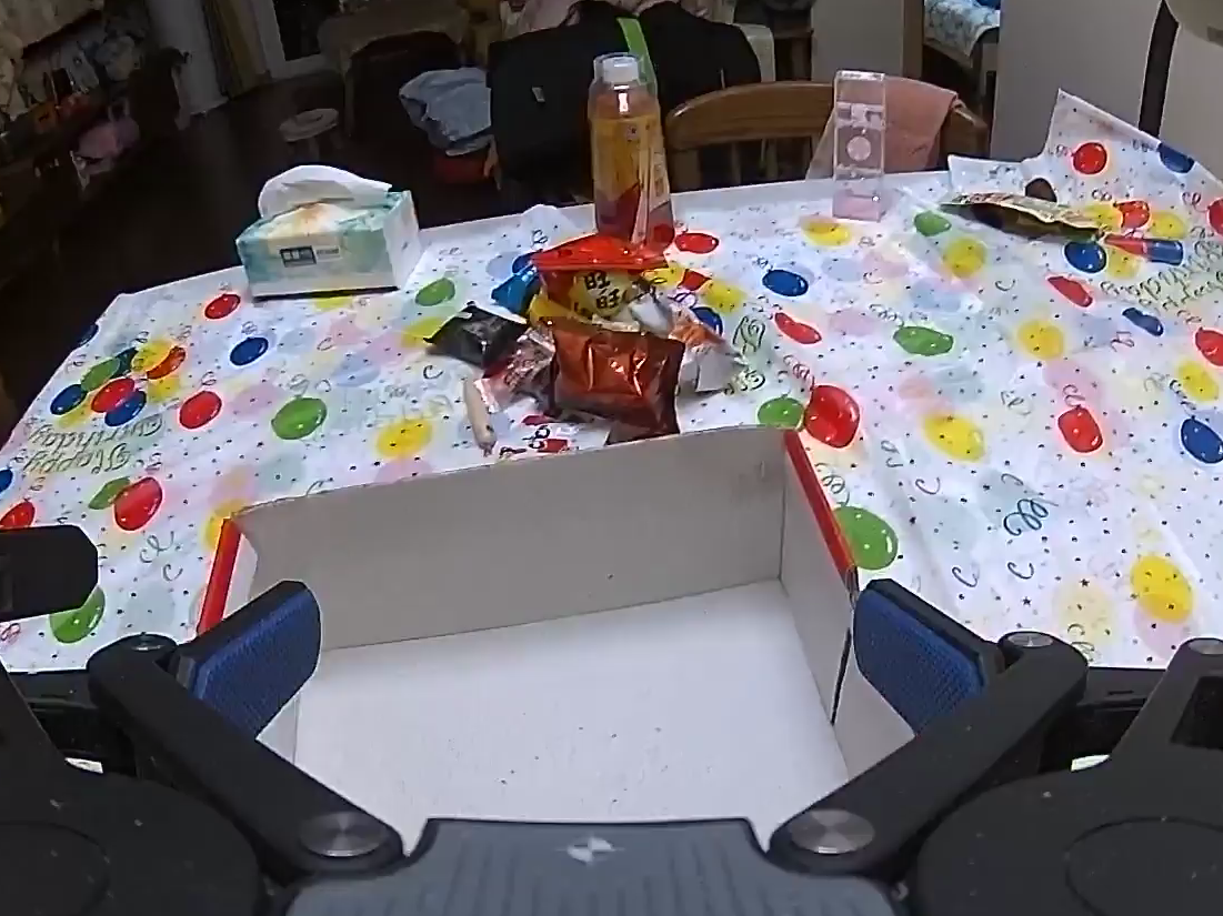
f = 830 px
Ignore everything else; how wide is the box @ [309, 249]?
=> 84 mm
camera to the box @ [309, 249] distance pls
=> 732 mm
